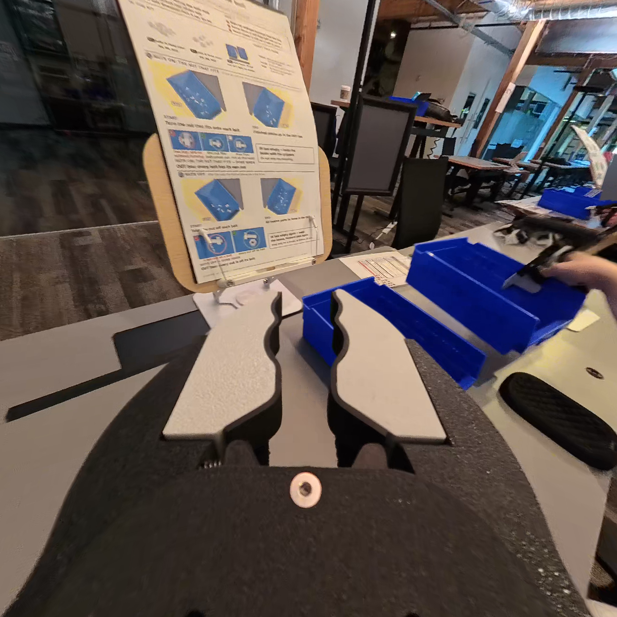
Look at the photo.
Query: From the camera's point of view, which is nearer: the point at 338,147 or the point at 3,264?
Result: point at 3,264
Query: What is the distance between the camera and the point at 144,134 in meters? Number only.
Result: 4.71
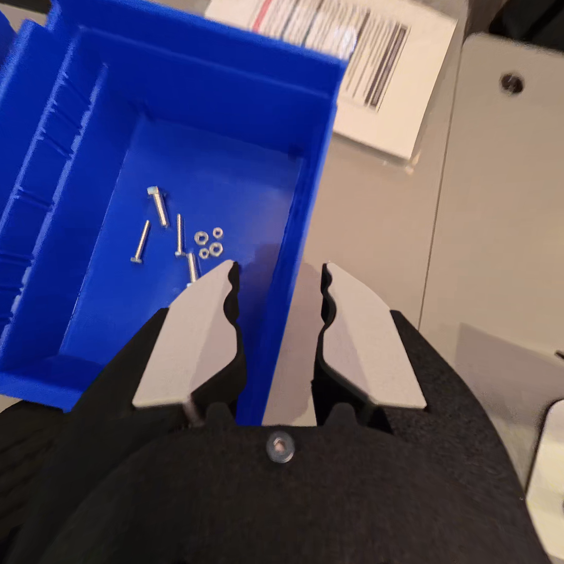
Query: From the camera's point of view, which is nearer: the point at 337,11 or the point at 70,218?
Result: point at 70,218
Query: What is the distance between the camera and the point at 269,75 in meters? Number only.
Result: 0.18
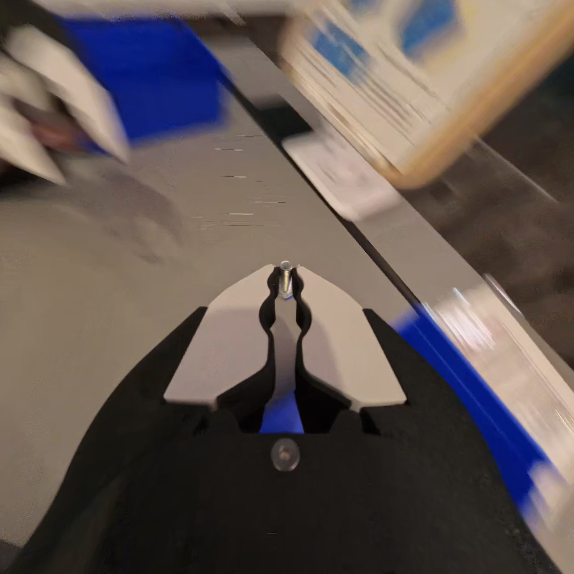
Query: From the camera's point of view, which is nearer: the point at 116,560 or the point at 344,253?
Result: point at 116,560
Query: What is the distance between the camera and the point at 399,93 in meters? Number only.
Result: 0.32
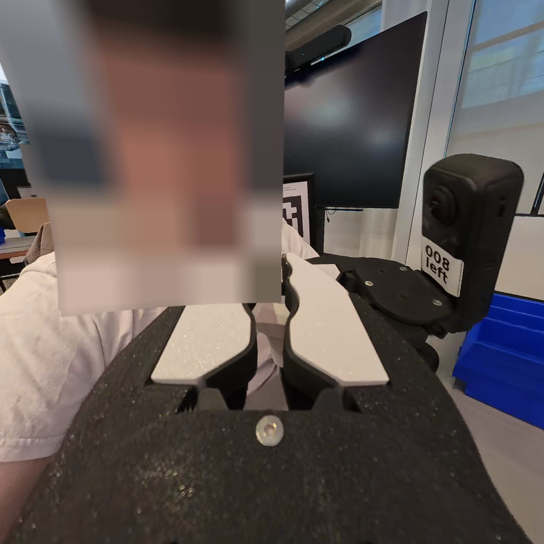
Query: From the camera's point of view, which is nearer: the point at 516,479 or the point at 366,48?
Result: point at 516,479
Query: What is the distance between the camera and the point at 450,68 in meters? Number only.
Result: 2.04
